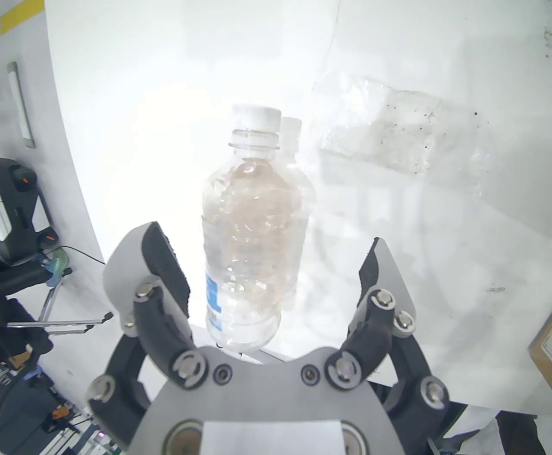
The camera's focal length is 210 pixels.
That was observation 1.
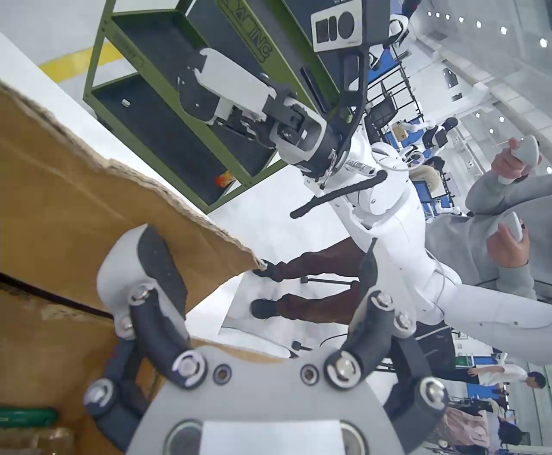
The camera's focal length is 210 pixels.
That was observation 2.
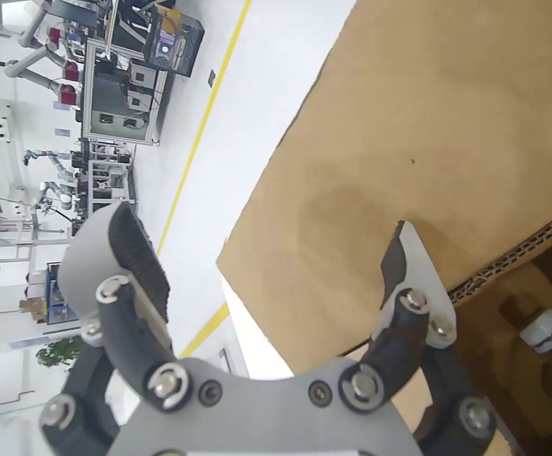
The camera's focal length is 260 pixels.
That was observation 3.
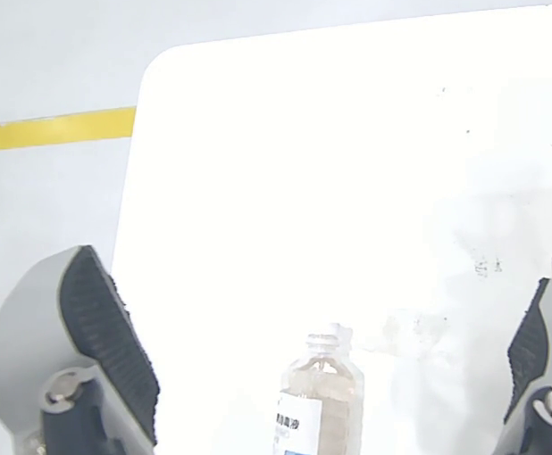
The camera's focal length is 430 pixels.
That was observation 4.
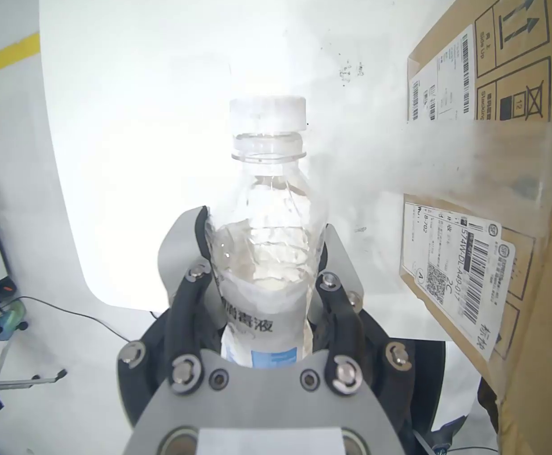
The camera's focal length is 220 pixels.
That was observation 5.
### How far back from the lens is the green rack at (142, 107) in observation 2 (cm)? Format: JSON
{"value_cm": 89}

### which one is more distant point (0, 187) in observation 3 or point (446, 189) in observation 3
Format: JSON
{"value": "point (0, 187) in observation 3"}

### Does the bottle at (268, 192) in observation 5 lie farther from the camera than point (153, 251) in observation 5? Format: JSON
{"value": false}

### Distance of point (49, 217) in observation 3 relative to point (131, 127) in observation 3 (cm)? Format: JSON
{"value_cm": 307}

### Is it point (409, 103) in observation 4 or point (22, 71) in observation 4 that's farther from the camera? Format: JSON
{"value": "point (22, 71) in observation 4"}

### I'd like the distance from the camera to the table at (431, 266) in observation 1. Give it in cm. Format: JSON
{"value_cm": 15}

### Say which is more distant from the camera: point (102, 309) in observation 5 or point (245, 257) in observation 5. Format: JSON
{"value": "point (102, 309) in observation 5"}

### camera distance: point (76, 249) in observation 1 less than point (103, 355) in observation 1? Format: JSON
{"value": true}

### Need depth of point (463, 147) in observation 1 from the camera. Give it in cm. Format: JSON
{"value_cm": 12}

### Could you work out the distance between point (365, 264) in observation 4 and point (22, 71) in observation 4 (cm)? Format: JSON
{"value_cm": 162}

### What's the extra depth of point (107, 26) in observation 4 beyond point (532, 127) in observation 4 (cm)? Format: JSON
{"value_cm": 111}

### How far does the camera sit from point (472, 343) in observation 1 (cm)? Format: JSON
{"value_cm": 17}

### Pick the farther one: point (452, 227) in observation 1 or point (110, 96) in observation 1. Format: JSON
{"value": "point (110, 96) in observation 1"}

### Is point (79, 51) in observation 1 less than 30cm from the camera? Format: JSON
{"value": true}

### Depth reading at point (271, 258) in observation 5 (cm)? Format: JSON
{"value_cm": 9}

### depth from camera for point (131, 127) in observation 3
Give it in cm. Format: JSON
{"value_cm": 304}

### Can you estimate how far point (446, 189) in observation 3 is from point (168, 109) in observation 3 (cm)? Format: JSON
{"value_cm": 344}

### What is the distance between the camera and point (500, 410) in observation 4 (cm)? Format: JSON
{"value_cm": 34}

